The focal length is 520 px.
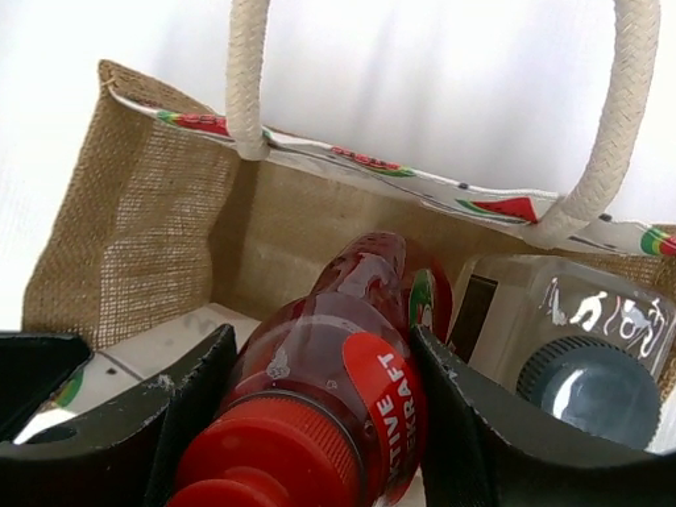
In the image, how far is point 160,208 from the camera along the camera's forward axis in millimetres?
230

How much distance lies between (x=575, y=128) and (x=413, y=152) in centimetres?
9.6

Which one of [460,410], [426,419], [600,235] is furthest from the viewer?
[600,235]

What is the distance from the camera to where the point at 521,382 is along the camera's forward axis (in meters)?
0.148

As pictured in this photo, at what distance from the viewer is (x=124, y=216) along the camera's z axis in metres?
0.208

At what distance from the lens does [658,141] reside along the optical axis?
30.2 cm

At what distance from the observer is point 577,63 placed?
30.5 centimetres

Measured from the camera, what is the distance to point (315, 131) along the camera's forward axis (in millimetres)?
317

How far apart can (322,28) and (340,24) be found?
0.012 metres

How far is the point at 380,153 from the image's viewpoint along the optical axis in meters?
0.313

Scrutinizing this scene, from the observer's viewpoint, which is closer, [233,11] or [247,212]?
[233,11]

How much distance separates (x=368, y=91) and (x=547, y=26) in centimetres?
11.2

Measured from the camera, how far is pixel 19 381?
0.186 metres

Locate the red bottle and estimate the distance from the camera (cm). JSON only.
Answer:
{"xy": [336, 365], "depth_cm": 10.7}

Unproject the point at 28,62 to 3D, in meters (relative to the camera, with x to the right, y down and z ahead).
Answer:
(-0.204, -0.126, 0.337)

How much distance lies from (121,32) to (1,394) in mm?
244

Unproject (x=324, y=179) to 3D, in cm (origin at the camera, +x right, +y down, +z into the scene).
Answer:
(-0.8, -4.5, 31.5)

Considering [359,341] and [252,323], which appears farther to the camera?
[252,323]

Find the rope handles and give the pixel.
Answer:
[251,50]

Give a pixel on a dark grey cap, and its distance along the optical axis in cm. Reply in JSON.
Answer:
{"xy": [587, 385], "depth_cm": 13.6}
